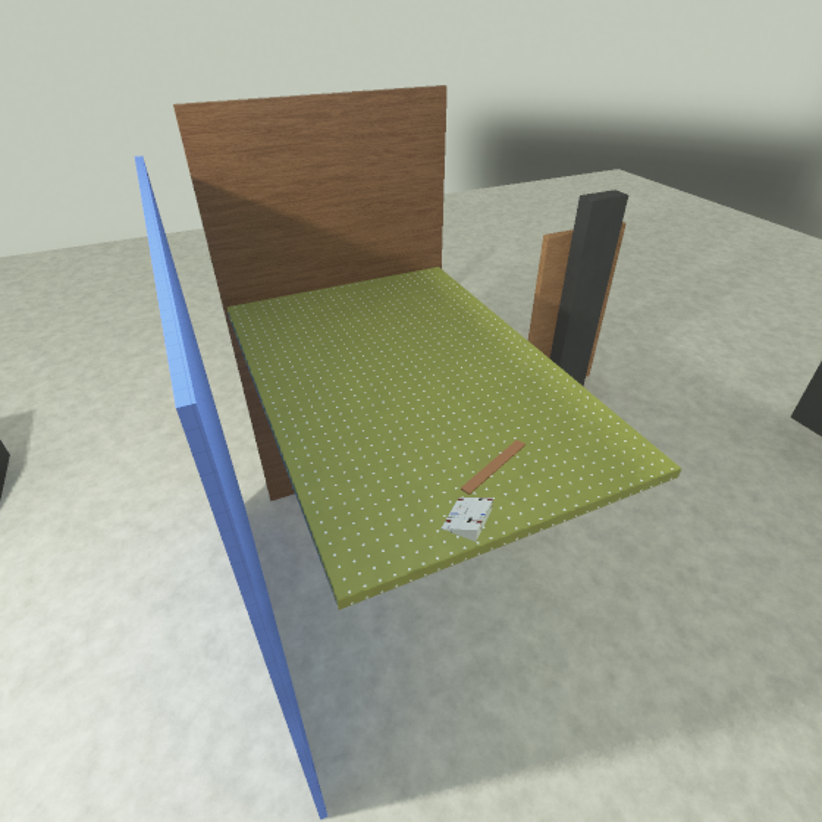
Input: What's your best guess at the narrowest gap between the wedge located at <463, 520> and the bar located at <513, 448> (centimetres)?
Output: 1.5
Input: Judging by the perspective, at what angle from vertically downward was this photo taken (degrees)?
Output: 52
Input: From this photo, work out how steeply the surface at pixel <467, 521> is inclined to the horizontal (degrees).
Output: 26
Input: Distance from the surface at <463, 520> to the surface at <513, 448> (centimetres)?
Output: 24.3
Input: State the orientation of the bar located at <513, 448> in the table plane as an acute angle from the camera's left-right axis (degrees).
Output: 47
